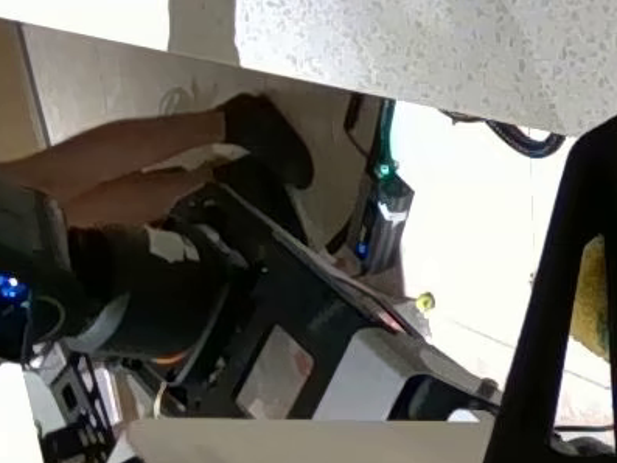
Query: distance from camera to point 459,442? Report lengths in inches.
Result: around 19.3 inches
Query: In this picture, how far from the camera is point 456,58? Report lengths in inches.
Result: around 17.6 inches
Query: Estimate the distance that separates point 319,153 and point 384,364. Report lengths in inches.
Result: around 63.3 inches
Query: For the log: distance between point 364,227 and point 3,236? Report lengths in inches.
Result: around 59.1 inches
